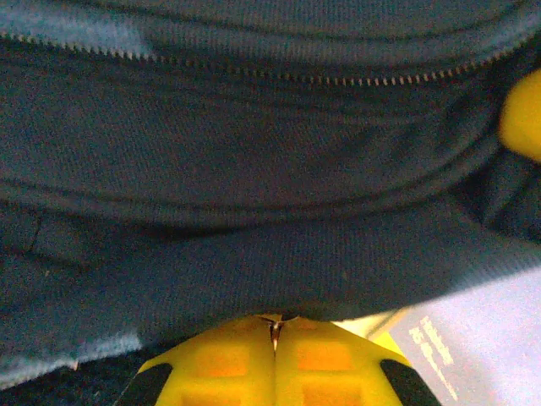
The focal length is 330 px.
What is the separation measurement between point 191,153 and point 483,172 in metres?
0.068

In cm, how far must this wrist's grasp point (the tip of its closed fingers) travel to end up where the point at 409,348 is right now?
9.6

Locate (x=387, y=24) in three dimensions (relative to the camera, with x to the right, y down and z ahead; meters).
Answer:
(0.024, -0.036, 0.067)

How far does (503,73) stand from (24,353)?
123mm

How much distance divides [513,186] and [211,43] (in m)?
0.072

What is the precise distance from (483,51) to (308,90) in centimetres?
3.5

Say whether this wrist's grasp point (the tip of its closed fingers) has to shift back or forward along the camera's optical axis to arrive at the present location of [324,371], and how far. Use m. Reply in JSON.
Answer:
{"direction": "back", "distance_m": 0.033}

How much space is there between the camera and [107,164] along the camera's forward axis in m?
0.070

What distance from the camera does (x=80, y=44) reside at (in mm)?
65

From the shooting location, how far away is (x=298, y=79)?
0.070 meters

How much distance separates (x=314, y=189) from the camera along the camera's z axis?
0.075 meters

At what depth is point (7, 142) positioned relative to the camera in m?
0.069

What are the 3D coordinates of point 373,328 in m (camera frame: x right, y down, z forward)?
(0.048, 0.059, 0.154)

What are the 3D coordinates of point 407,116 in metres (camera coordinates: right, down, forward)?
(0.032, -0.020, 0.077)

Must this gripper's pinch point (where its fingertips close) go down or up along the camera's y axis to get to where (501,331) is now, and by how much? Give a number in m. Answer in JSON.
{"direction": "down", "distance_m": 0.030}

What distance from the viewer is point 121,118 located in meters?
0.070

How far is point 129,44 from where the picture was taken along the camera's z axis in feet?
0.212

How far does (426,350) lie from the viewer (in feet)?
0.519

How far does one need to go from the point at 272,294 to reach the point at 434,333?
0.130 metres

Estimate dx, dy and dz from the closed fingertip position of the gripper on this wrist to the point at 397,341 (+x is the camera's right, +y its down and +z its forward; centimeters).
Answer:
(5.8, 3.0, 6.1)

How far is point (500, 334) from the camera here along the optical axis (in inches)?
6.45

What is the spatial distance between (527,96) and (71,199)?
0.327 feet
